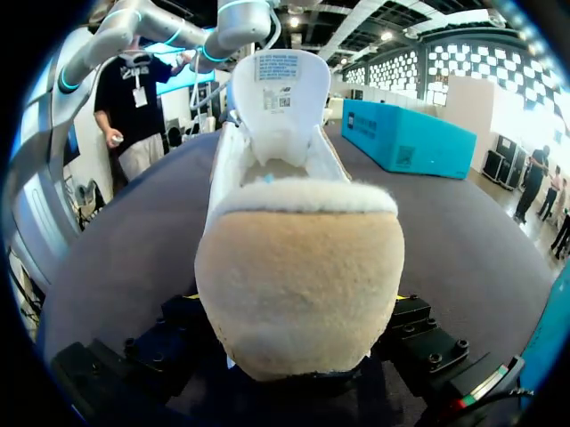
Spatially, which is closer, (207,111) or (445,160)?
(445,160)

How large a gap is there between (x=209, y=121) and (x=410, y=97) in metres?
6.07

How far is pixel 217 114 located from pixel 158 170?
15.265 feet

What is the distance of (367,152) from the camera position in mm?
434

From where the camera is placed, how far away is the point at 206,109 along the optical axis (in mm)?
3739

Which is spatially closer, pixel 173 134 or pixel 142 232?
pixel 142 232

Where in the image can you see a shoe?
(298,268)

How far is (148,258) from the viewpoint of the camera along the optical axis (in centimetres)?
16.3

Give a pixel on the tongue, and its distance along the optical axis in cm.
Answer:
[277, 89], 12.1 cm

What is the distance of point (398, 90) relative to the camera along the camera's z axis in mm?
4589

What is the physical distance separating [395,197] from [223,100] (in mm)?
5165

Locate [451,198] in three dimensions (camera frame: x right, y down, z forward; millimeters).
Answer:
(302, -39, 277)

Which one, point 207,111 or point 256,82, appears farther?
point 207,111

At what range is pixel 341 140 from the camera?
55.4 cm

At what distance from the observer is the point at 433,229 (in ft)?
0.67

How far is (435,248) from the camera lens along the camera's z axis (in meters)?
0.18

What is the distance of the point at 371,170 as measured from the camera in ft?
1.17

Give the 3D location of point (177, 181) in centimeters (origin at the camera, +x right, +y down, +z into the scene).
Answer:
(-24.6, -7.6, 32.4)

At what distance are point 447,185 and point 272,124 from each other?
1.341 ft
